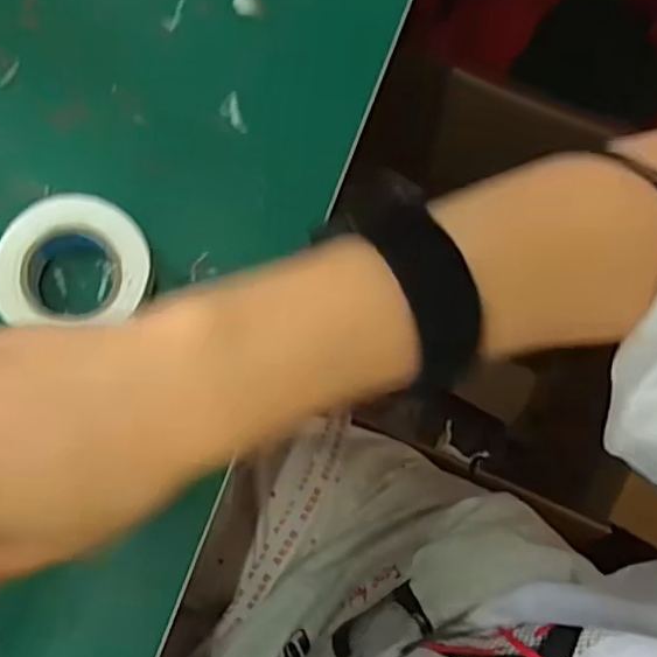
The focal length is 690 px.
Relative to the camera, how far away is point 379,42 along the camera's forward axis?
34.3cm

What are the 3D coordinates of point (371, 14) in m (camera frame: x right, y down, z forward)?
(0.018, -0.147, 0.344)

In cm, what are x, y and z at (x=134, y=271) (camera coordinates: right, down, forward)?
(-8.4, -2.4, 28.9)

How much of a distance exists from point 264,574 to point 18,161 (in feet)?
0.969

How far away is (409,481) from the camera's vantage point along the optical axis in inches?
19.82

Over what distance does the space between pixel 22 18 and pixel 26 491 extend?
0.794 ft

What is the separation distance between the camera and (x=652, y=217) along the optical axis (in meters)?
0.219

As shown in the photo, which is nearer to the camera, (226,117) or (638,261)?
(638,261)

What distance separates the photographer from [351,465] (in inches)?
19.44

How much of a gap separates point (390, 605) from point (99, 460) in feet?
0.965

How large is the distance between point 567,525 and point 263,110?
493mm

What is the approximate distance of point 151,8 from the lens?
1.095ft

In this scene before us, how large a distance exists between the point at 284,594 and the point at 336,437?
0.407ft

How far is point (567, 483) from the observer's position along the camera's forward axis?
2.299 ft

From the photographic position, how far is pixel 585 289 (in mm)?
220

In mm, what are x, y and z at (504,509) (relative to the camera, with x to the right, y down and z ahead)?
(118, 125, 481)

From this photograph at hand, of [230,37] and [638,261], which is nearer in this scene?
[638,261]

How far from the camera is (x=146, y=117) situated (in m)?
0.324

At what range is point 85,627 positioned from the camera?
0.318 metres

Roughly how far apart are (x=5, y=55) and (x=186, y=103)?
0.089 m
